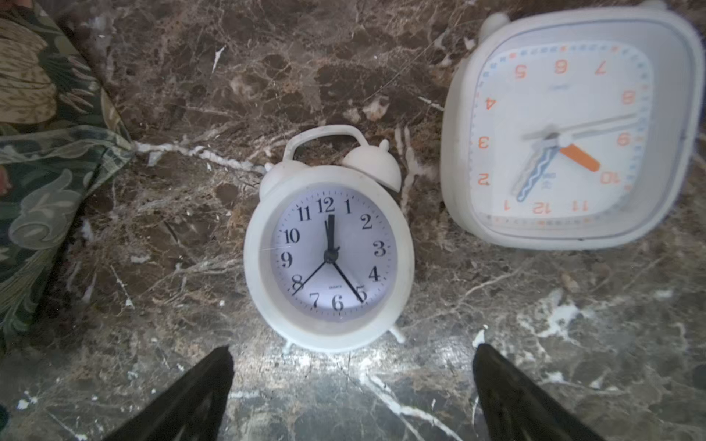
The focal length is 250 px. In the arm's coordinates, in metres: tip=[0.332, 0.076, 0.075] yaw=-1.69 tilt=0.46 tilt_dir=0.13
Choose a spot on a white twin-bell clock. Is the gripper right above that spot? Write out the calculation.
White twin-bell clock: at (328, 260)
Where the gripper would land: (359, 328)
Offset right in the picture ≈ -0.017 m
Offset up in the picture ≈ 0.030 m
Picture right, in the arm's axes = (cos(yaw), sin(yaw)) = (cos(-1.69), sin(-1.69)) = (-0.119, -0.993)
Picture up, in the arm's axes = (-sin(yaw), cos(yaw)) = (0.993, -0.119)
Move = offset right × picture right + offset up × picture up = -0.017 × (-0.119, -0.993) + 0.030 × (0.993, -0.119) = (0.032, 0.013) m
Target = tip + move = (0.332, 0.076) + (0.032, 0.013) = (0.364, 0.089) m
Length of the move = √(0.032² + 0.013²) = 0.035 m
Lined up (within 0.02 m)? 0.035 ≥ 0.02, so no
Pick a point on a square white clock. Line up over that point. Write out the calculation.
Square white clock: at (566, 130)
Where the gripper would land: (359, 328)
Offset right in the picture ≈ 0.091 m
Offset up in the picture ≈ 0.087 m
Picture right, in the arm's axes = (cos(yaw), sin(yaw)) = (cos(-1.69), sin(-1.69)) = (-0.119, -0.993)
Picture up, in the arm's axes = (-sin(yaw), cos(yaw)) = (0.993, -0.119)
Move = offset right × picture right + offset up × picture up = 0.091 × (-0.119, -0.993) + 0.087 × (0.993, -0.119) = (0.076, -0.101) m
Target = tip + move = (0.332, 0.076) + (0.076, -0.101) = (0.408, -0.025) m
Length of the move = √(0.076² + (-0.101)²) = 0.126 m
Lined up already (within 0.02 m)? 0.126 ≥ 0.02, so no
